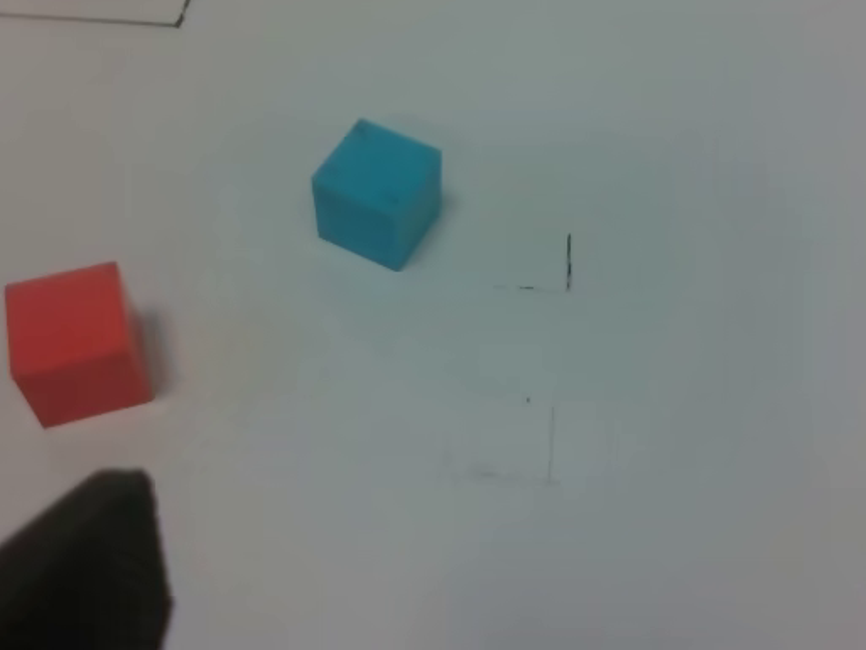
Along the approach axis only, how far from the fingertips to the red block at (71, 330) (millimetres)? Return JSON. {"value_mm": 231}
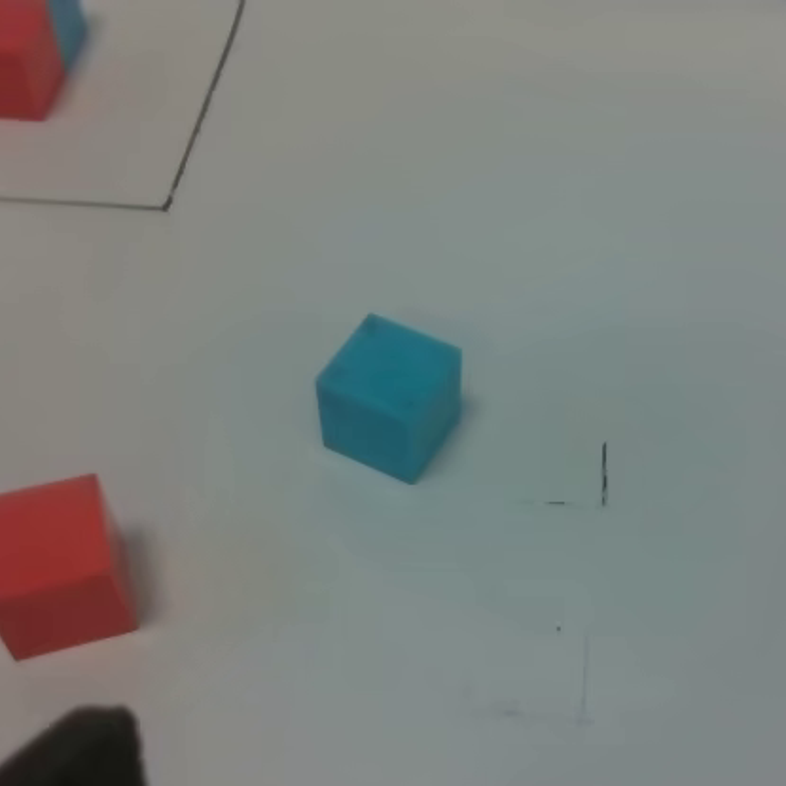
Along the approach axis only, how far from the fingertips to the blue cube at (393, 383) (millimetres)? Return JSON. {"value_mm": 300}
